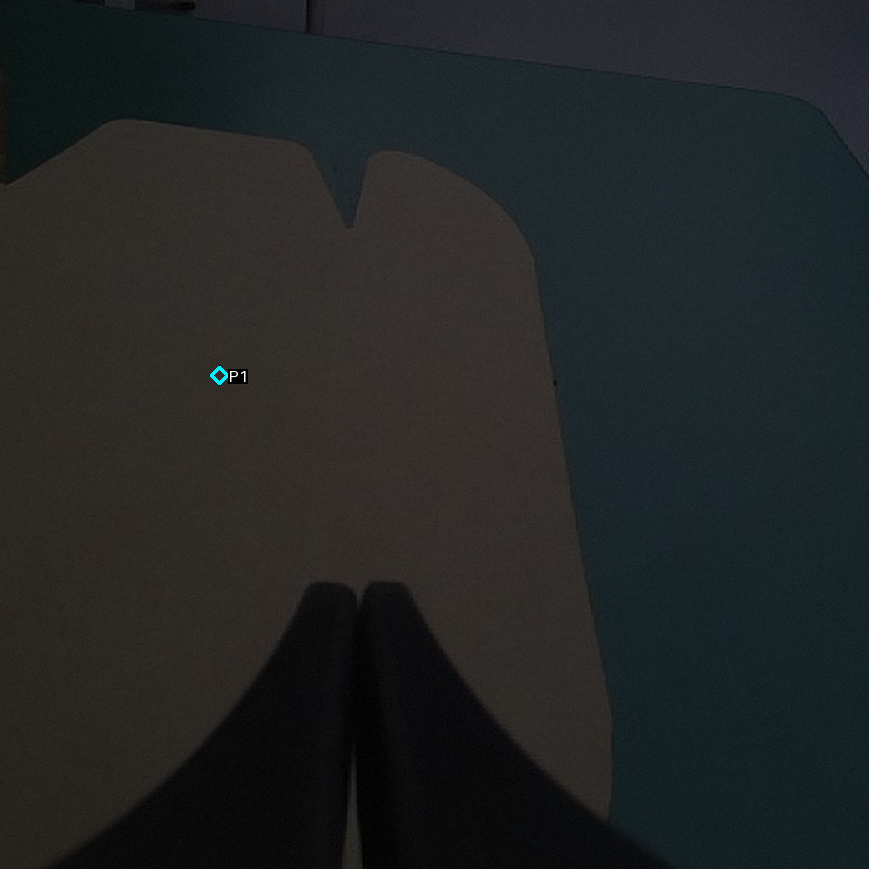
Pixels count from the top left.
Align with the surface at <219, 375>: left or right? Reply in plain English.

To reach the surface at <219, 375>, the hand has to go left.

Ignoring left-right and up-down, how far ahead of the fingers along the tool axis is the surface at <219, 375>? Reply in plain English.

The gripper's remaining advance to be level with the surface at <219, 375> is 27.2 centimeters.

